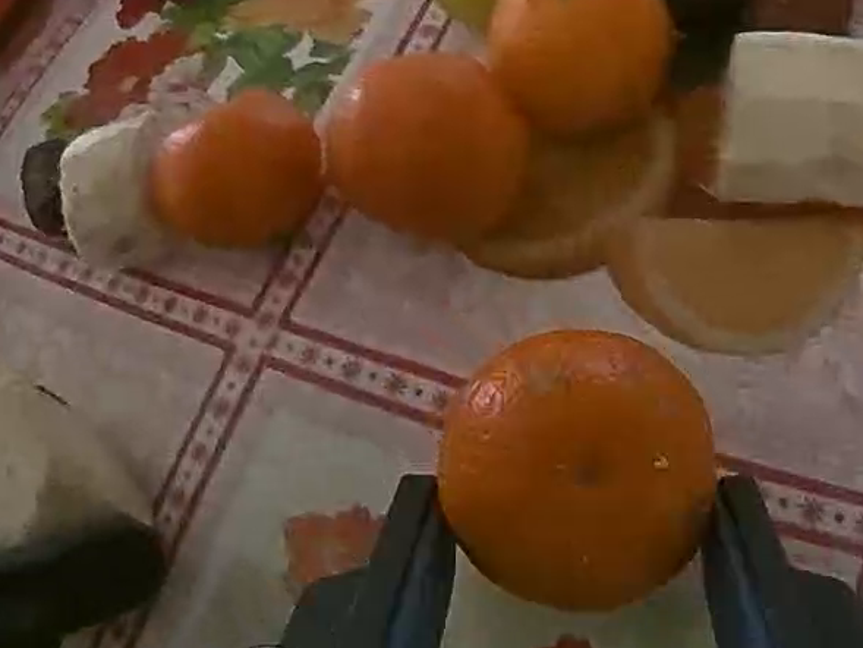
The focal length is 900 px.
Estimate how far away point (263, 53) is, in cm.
20.6
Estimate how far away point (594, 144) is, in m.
0.175
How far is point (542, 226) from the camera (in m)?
0.169
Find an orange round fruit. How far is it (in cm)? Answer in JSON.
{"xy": [578, 440], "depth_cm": 10.4}
